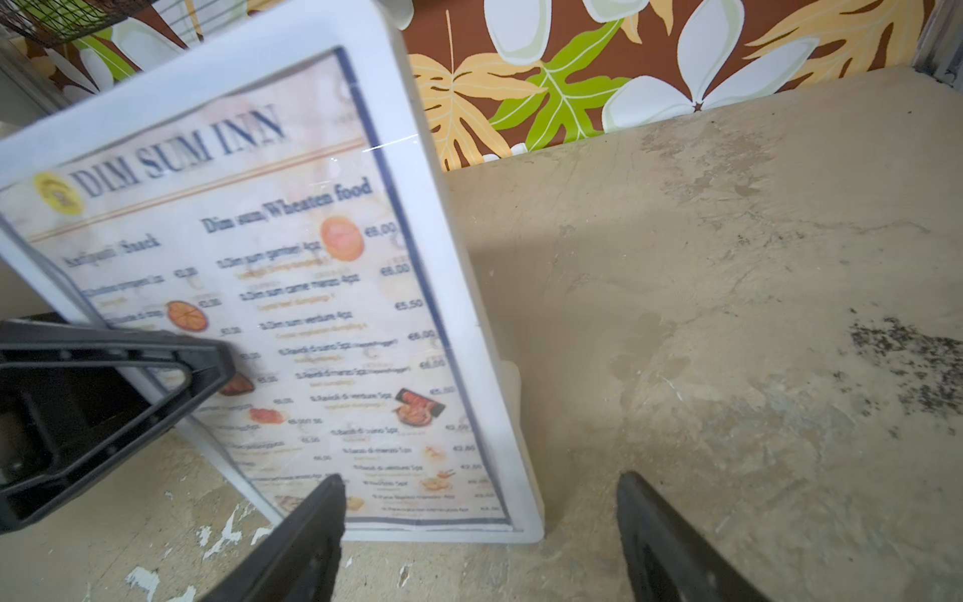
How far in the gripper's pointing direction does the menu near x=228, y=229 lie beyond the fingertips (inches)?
2

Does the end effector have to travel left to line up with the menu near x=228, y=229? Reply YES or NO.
YES

